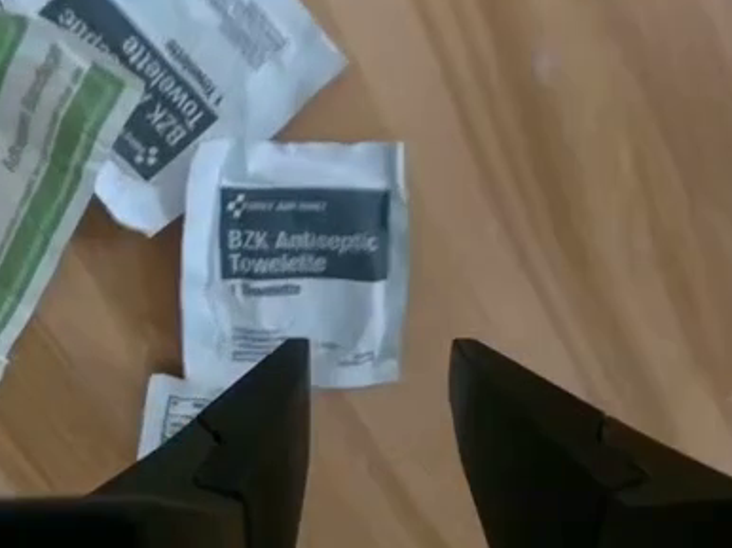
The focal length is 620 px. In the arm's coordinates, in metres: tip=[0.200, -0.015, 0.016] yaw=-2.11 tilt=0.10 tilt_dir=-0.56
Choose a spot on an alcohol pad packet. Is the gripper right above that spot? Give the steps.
Alcohol pad packet: pixel (294, 219)
Going straight down, the gripper lands at: (379, 304)
Gap right in the image ≈ -0.018 m
Gap up in the image ≈ 0.019 m
Image right, in the arm's axes = (cos(yaw), sin(yaw)) = (cos(-2.11), sin(-2.11)) = (-0.513, -0.858)
Image up, in the arm's axes = (-sin(yaw), cos(yaw)) = (0.858, -0.513)
Move = gap right · image right + gap up · image up = -0.018 · (-0.513, -0.858) + 0.019 · (0.858, -0.513) = (0.026, 0.006) m
Target = tip + move = (0.200, -0.015) + (0.026, 0.006) = (0.226, -0.009) m
Length of the move = √(0.026² + 0.006²) = 0.027 m
Lined up (within 0.02 m)? 0.027 ≥ 0.02, so no
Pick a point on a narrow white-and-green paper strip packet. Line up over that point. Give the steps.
Narrow white-and-green paper strip packet: pixel (8, 97)
Going straight down, the gripper lands at: (379, 304)
Gap right in the image ≈ -0.073 m
Gap up in the image ≈ 0.045 m
Image right, in the arm's axes = (cos(yaw), sin(yaw)) = (cos(-2.11), sin(-2.11)) = (-0.513, -0.858)
Image up, in the arm's axes = (-sin(yaw), cos(yaw)) = (0.858, -0.513)
Move = gap right · image right + gap up · image up = -0.073 · (-0.513, -0.858) + 0.045 · (0.858, -0.513) = (0.076, 0.040) m
Target = tip + move = (0.200, -0.015) + (0.076, 0.040) = (0.276, 0.025) m
Length of the move = √(0.076² + 0.040²) = 0.086 m
Lined up before moving (within 0.02 m)? 0.086 ≥ 0.02, so no
